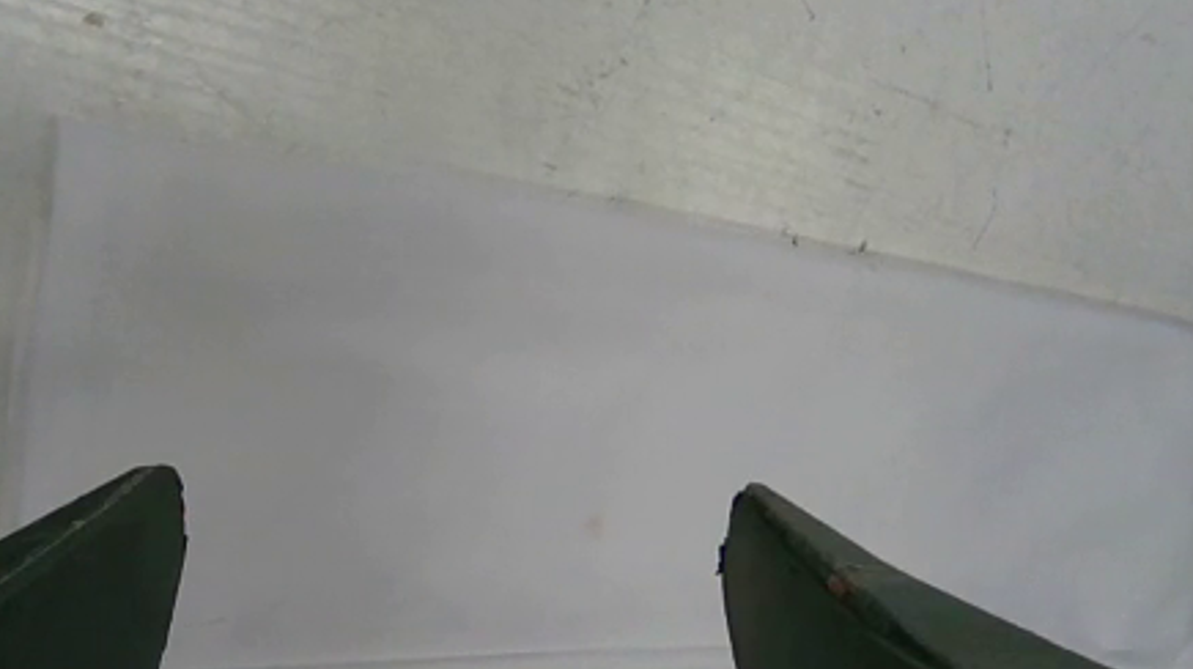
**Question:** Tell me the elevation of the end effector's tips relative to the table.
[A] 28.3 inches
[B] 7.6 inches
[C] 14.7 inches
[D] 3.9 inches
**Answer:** [D] 3.9 inches

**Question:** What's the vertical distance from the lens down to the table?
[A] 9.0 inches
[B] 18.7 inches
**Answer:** [A] 9.0 inches

